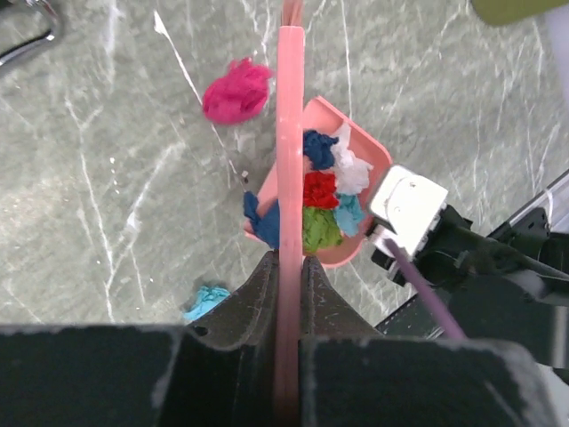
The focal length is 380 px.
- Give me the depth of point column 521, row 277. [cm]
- Looks like 22.1 cm.
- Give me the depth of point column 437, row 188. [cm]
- Point column 437, row 188 sits about 26.4 cm away.
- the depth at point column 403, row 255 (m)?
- The depth is 0.269 m.
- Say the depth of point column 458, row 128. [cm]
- Looks like 54.2 cm.
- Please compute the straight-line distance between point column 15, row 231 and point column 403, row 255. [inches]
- Roughly 12.7 in in a straight line.
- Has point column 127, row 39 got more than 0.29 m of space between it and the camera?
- yes
